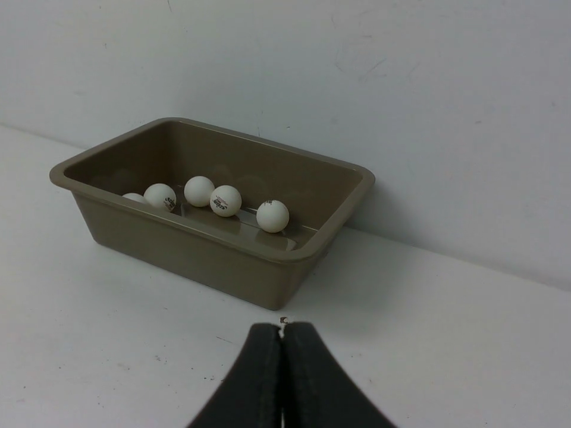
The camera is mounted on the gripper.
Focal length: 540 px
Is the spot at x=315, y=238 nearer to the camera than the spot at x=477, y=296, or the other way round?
The spot at x=315, y=238.

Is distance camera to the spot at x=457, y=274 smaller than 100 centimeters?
Yes.

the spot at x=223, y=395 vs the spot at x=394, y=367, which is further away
The spot at x=394, y=367.

